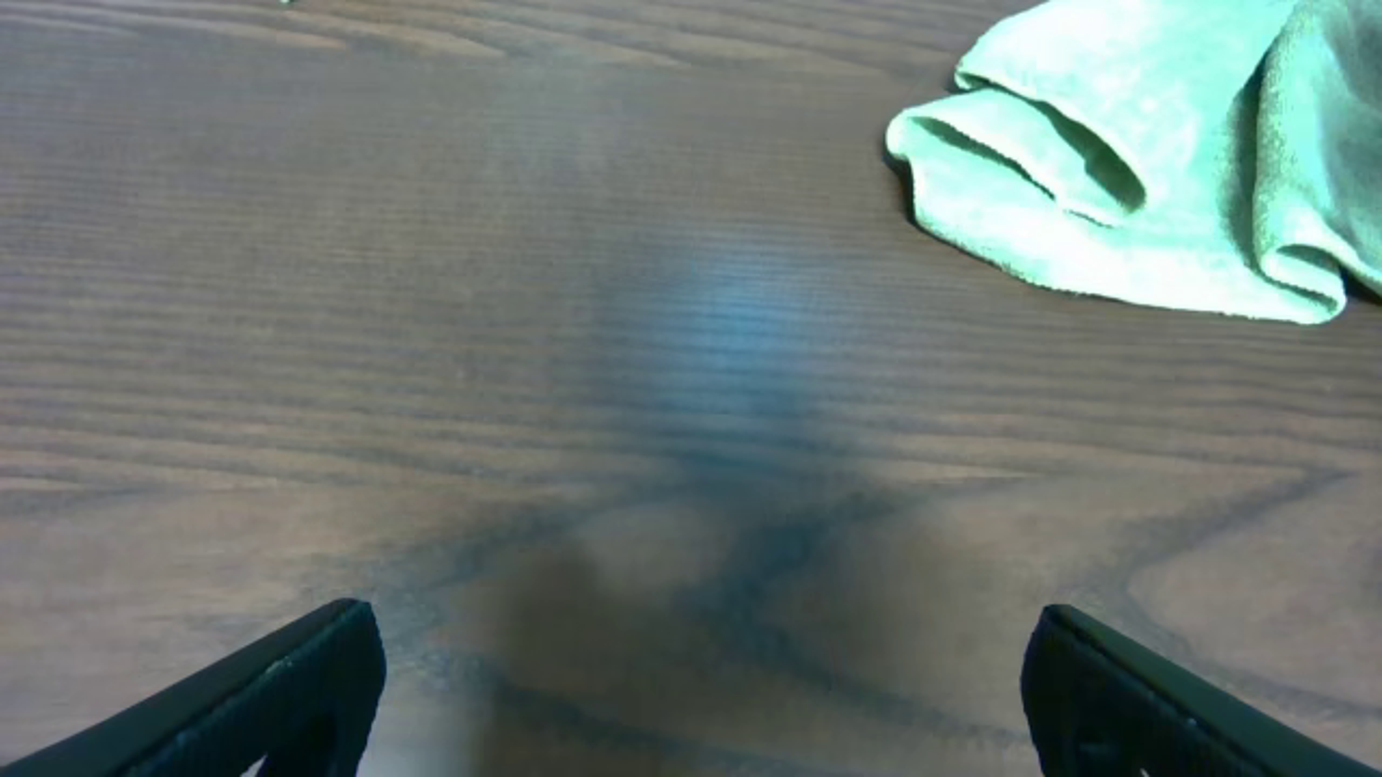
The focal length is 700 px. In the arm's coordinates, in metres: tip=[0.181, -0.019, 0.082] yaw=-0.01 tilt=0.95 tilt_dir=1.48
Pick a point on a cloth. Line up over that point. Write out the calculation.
Cloth: at (1145, 160)
Spot straight below the gripper: (651, 697)
Error right in the picture ~ 0.171 m
Error up in the picture ~ 0.179 m
Picture right, in the arm's axes = (cos(yaw), sin(yaw)) = (cos(-0.01), sin(-0.01)) = (1.000, -0.010)
Picture up, in the arm's axes = (-sin(yaw), cos(yaw)) = (0.010, 1.000)
Move = error right * picture right + error up * picture up = 0.171 * (1.000, -0.010) + 0.179 * (0.010, 1.000) = (0.173, 0.177) m
Target = tip + move = (0.181, -0.019) + (0.173, 0.177) = (0.354, 0.158) m
Distance to move = sqrt(0.173**2 + 0.177**2) = 0.248 m
Already lined up (within 0.02 m)? 0.248 >= 0.02, so no
